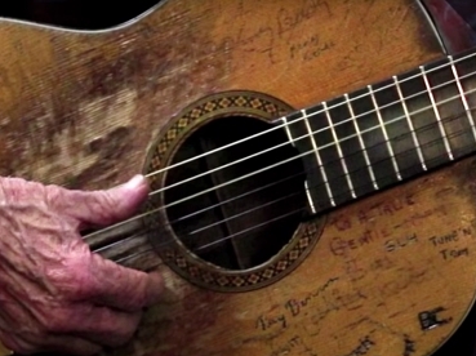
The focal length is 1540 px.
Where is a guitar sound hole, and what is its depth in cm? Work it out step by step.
Location: (231, 200)
Opposite edges: (227, 268), (244, 116)
Apparent size = √((244 − 227)² + (268 − 116)²) = 153 px
Physical size ≈ 8.8 cm
Distance from the camera = focal length × physical size ÷ apparent size = 1540 × 8.8 ÷ 153 = 88.6 cm
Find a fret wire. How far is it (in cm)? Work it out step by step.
Location: (317, 158)
Opposite edges: (302, 110), (334, 205)
Apparent size = √((334 − 302)² + (205 − 110)²) = 100 px
Physical size ≈ 5.6 cm
Distance from the camera = focal length × physical size ÷ apparent size = 1540 × 5.6 ÷ 100 = 86.2 cm
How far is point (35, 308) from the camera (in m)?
0.818
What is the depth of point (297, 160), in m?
0.867
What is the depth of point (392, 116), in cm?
84.9
